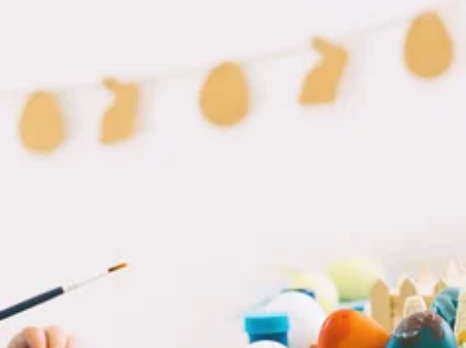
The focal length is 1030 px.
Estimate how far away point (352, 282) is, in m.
1.64
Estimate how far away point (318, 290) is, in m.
1.51
